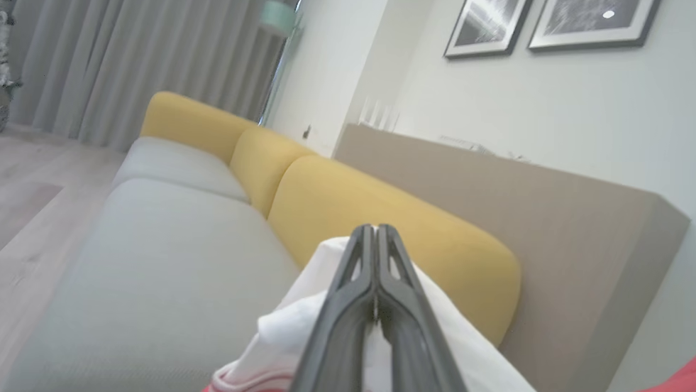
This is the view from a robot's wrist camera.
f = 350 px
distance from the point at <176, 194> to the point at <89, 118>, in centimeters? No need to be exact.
241 cm.
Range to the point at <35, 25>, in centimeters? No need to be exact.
274 cm.
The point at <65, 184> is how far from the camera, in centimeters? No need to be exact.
198 cm.
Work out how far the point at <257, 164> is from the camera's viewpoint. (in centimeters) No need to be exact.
195 cm.
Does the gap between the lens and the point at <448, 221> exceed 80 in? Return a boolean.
False
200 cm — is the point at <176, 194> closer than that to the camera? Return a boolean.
True
